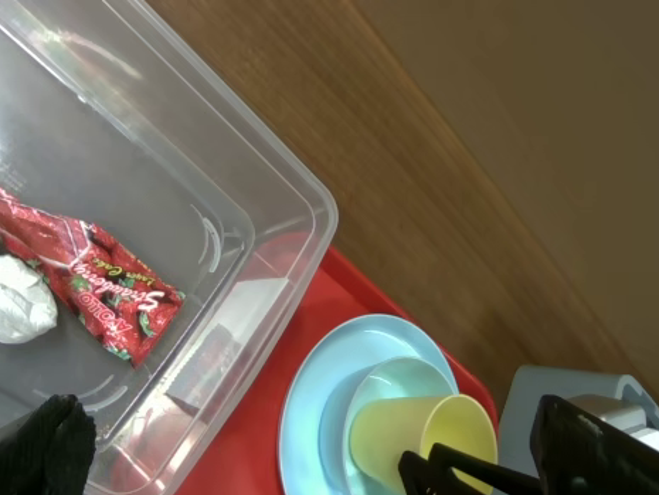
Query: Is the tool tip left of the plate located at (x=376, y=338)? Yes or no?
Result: Yes
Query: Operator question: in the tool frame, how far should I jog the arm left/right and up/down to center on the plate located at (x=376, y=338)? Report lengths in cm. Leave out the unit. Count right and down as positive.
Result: 5.3, 15.8
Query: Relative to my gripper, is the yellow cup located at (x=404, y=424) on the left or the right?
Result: right
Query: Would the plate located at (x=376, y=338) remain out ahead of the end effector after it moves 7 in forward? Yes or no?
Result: Yes
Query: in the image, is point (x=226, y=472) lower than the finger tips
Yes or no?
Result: Yes
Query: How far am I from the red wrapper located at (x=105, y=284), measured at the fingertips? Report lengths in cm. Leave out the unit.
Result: 21.3
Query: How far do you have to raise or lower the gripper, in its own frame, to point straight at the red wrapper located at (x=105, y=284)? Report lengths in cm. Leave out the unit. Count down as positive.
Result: 6.1
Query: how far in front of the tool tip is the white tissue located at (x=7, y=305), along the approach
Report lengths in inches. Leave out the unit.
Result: 4.7
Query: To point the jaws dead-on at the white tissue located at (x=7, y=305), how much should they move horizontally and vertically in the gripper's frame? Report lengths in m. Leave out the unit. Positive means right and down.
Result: -0.149, 0.048
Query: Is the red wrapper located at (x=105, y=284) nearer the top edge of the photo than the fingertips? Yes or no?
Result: Yes
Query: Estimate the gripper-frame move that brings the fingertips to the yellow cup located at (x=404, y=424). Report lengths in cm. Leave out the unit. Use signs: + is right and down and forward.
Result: 5.8, 15.0, 14.3
